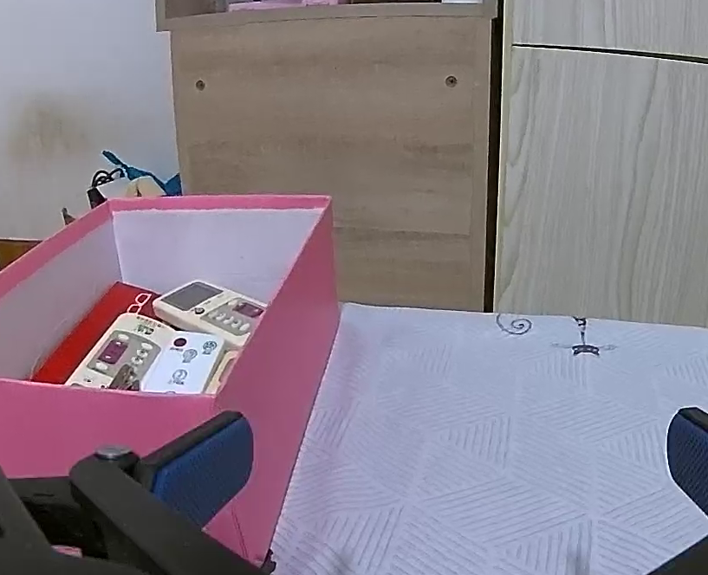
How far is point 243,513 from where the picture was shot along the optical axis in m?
0.284

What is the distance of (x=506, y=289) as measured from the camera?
837 millimetres

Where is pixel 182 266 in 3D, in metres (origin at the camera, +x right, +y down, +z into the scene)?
(-0.151, -0.018, 0.554)

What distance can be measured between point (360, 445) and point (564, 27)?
1.808ft

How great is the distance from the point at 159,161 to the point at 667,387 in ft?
3.912

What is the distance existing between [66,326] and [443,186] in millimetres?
523

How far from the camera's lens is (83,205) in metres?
1.286

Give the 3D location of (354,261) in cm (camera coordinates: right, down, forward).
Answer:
(0.1, -3.6, 91.3)

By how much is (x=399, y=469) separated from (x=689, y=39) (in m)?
0.609

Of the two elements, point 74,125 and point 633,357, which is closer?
point 633,357

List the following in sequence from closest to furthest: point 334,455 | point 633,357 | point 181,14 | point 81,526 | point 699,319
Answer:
point 81,526
point 334,455
point 633,357
point 699,319
point 181,14

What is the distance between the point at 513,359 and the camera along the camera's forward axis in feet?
1.573

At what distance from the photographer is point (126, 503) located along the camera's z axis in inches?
2.93

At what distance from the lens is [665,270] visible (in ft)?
2.518

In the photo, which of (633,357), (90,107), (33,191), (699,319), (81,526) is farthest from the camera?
(33,191)

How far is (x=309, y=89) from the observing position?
0.833 meters

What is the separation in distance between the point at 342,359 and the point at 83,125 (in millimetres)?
1172

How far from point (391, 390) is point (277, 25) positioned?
565mm

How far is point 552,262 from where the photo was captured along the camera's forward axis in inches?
31.74

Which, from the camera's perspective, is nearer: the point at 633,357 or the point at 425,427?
the point at 425,427

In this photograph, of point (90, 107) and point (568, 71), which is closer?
point (568, 71)

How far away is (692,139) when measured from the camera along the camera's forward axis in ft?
2.277

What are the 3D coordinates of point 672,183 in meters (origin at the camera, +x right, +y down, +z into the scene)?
(0.390, -0.130, 0.722)
